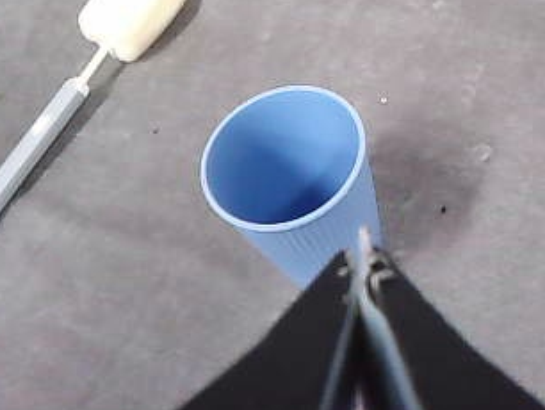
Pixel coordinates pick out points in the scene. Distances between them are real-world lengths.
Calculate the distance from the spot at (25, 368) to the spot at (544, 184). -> 31.8cm
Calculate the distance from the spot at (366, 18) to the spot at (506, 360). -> 26.7cm
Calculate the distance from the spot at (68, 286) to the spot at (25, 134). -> 14.2cm
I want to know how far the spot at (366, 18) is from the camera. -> 56.2cm
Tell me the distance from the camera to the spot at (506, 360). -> 40.8cm
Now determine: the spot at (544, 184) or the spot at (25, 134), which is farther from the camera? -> the spot at (25, 134)
